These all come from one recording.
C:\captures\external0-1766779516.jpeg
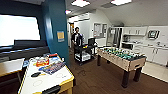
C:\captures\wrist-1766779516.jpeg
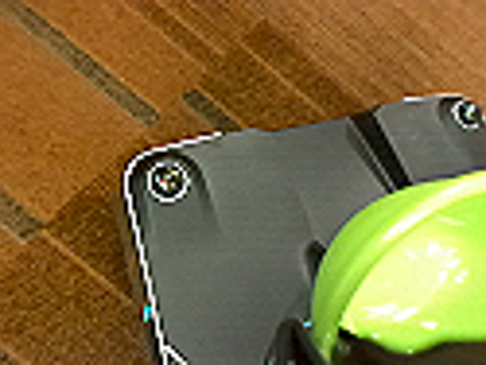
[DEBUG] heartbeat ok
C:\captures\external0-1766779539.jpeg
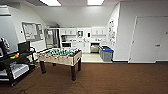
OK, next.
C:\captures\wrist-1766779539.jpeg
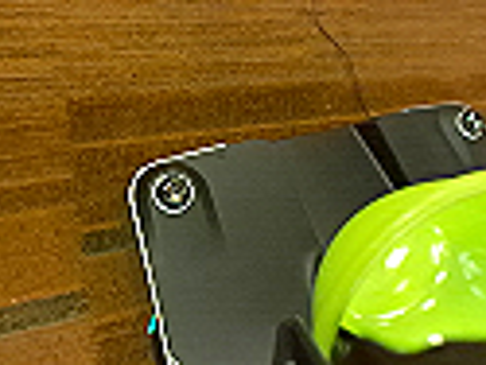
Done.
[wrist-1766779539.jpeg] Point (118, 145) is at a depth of 771 millimeters.
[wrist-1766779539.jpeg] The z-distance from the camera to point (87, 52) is 821 millimeters.
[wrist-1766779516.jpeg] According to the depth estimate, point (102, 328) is 646 millimeters from the camera.
